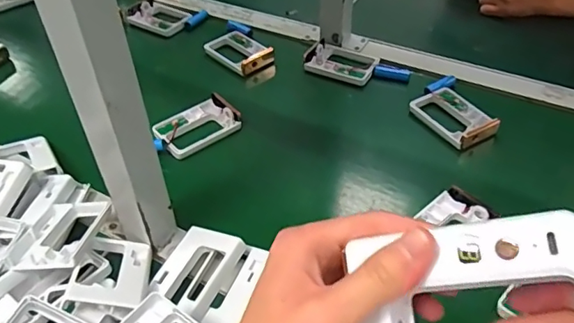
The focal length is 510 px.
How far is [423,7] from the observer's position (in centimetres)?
92.3

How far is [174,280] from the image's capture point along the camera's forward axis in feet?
1.556

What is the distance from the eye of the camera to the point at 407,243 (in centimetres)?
20.3

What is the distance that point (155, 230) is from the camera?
50.5 cm

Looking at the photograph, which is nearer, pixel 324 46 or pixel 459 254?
pixel 459 254

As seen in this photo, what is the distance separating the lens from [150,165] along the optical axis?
1.522 ft

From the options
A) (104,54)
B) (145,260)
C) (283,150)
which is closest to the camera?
(104,54)

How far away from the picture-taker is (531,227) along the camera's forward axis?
19.2cm

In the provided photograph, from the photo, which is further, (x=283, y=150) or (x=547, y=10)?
(x=547, y=10)

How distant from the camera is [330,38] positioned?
2.604 feet

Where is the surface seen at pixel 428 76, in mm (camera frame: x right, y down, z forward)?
(204, -124, 738)

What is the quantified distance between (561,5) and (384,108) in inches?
14.59

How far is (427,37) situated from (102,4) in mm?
639

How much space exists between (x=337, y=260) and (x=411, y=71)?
0.567 metres

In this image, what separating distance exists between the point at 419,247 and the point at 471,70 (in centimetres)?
60.3

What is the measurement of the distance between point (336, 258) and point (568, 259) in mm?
93

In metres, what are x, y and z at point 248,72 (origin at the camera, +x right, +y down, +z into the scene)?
(-0.057, -0.133, 0.757)

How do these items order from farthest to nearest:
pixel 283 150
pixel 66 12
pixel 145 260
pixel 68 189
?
1. pixel 283 150
2. pixel 68 189
3. pixel 145 260
4. pixel 66 12

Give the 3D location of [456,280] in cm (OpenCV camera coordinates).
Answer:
(6.7, 4.7, 20.2)

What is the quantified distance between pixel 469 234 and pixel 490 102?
54.0 cm

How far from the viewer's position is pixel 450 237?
0.676 feet

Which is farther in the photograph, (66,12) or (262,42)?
(262,42)

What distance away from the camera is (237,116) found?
25.96 inches
